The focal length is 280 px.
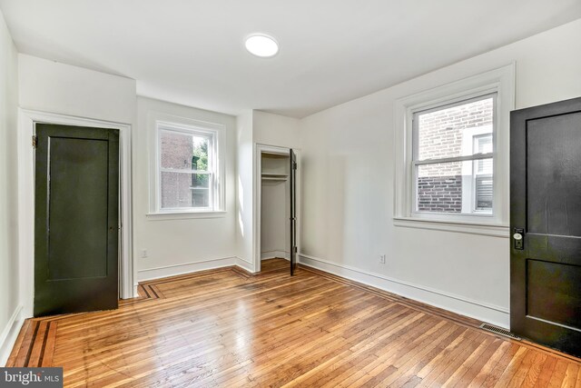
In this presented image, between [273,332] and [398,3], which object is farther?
[273,332]

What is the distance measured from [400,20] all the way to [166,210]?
3848mm

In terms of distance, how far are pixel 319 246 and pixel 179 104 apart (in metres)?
3.19

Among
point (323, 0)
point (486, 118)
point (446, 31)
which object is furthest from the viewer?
point (486, 118)

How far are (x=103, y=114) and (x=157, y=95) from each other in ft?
3.02

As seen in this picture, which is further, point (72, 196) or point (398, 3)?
point (72, 196)

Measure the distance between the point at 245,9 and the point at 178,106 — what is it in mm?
2639

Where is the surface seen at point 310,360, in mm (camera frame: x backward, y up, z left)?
(-2158, -1279, -150)

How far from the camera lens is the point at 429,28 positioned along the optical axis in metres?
2.35

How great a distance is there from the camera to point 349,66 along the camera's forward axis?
3043mm

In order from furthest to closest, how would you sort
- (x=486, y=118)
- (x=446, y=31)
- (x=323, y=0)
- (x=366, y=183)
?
1. (x=366, y=183)
2. (x=486, y=118)
3. (x=446, y=31)
4. (x=323, y=0)

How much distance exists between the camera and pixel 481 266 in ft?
9.29

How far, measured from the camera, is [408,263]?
346 centimetres

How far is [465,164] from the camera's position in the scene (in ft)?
9.97

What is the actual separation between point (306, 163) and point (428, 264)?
2.59m

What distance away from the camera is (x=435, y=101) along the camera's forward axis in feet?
10.5

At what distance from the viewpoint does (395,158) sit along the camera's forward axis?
140 inches

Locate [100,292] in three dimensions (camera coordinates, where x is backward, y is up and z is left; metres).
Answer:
(-3.05, -1.07, 2.07)

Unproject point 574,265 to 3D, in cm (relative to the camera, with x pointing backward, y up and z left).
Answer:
(-221, -57, -224)

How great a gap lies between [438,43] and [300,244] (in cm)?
364

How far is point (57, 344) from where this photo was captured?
2346mm

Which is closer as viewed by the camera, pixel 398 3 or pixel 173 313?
pixel 398 3

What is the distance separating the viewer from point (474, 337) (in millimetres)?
2494
